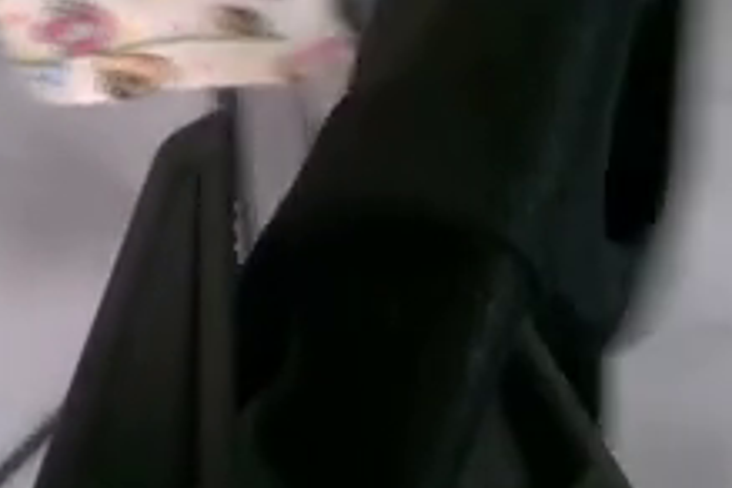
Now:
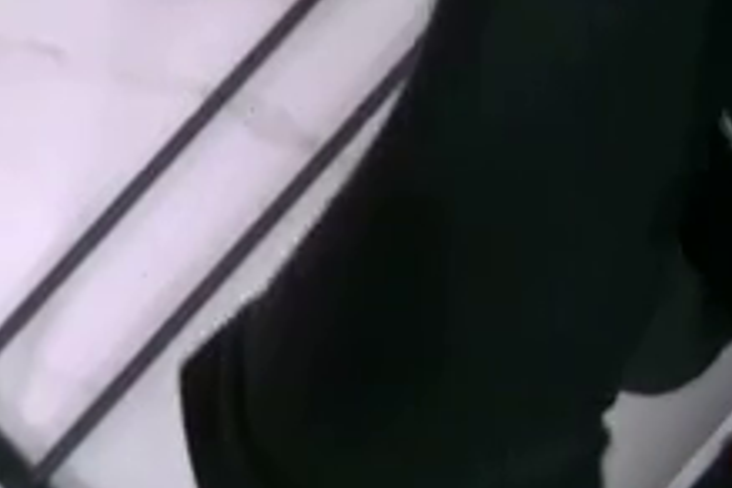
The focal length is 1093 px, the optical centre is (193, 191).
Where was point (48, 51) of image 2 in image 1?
out of view
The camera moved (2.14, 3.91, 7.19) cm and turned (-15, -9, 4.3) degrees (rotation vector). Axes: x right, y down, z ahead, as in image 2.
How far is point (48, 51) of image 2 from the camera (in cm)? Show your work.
Match in image 1: out of view, so can't triangulate
Estimated depth: about 133.3 cm
